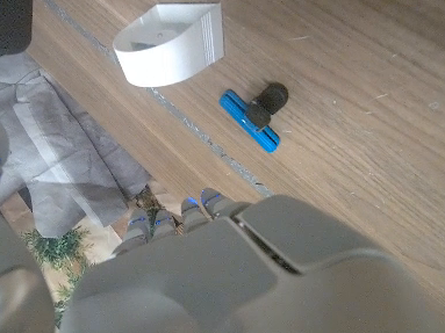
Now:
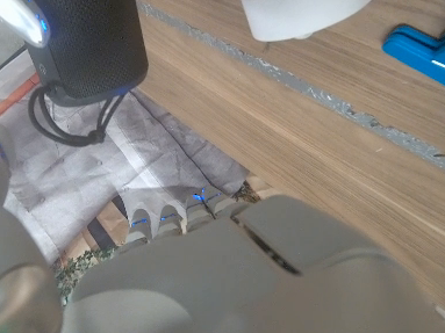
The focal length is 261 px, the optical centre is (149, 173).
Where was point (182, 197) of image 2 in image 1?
[90, 195]
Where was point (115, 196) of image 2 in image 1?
[22, 188]
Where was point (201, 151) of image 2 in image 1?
[113, 153]
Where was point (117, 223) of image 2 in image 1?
[21, 215]
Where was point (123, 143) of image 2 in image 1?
[37, 135]
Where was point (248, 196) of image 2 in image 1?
[147, 198]
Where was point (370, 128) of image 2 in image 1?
[221, 156]
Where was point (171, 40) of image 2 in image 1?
[84, 48]
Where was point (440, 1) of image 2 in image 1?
[246, 81]
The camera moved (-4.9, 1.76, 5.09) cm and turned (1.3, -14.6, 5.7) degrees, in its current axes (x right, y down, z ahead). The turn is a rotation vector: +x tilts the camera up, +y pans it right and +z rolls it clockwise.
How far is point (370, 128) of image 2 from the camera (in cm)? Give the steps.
Same point in image 1: (221, 156)
Lens distortion: small
Corrected for the turn = (221, 156) rotated by (-1.3, 14.6, -5.7) degrees = (297, 149)
Parallax in x = 297 - 370 = -73 px
Pixels from centre = 297 - 149 = 148 px
Depth = (focal length * move right - pixels from centre * move ahead) / parallax = (261 * (-4.9) - 148 * 5.09) / (-73) = (-1278.9 - 753.32) / (-73) = -2032.22 / (-73) = 27.8 cm
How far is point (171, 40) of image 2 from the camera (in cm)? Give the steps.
Same point in image 1: (84, 48)
Lens distortion: small, but non-square pixels can throw off triangulation
Estimated depth: about 42.8 cm
